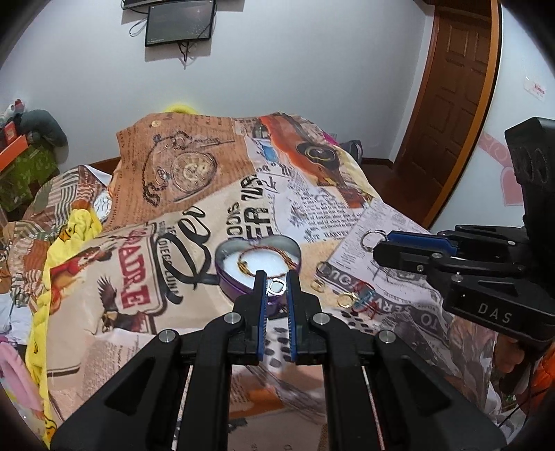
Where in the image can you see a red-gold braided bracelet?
(267, 250)

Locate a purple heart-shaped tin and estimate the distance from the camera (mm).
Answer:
(222, 255), 244 mm

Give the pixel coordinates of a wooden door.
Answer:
(451, 86)

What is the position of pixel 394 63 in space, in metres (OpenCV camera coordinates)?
(1.035, -1.421, 1.278)

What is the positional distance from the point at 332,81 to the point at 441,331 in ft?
5.504

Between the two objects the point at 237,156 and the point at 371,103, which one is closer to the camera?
the point at 237,156

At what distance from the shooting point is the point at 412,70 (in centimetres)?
134.5

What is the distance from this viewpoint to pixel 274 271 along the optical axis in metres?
0.235

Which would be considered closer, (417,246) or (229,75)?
(417,246)

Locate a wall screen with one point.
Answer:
(178,23)

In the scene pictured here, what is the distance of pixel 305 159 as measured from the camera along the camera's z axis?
682mm

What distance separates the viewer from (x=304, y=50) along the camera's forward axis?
1.095 meters

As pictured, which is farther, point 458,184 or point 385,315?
point 458,184

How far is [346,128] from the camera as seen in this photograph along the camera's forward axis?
65.33 inches

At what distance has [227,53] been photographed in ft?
3.216

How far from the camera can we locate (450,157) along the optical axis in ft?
4.289

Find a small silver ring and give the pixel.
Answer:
(276, 288)

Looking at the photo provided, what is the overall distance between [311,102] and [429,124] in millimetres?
1153

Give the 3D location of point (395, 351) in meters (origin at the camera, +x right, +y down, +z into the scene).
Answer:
(0.040, 0.044, 0.055)

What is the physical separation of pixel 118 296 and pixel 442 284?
1.017ft

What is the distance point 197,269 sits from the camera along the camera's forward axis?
263mm

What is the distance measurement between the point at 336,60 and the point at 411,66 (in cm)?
90.9
